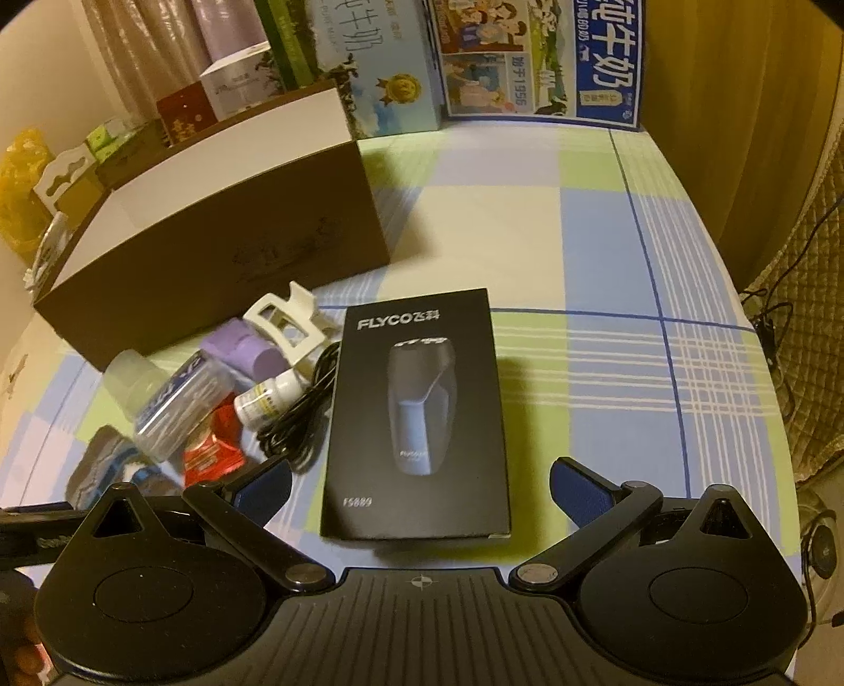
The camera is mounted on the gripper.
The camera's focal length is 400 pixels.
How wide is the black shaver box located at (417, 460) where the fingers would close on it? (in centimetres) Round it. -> About 8 cm, judging by the image.
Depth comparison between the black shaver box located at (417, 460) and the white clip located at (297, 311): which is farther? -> The white clip, by depth.
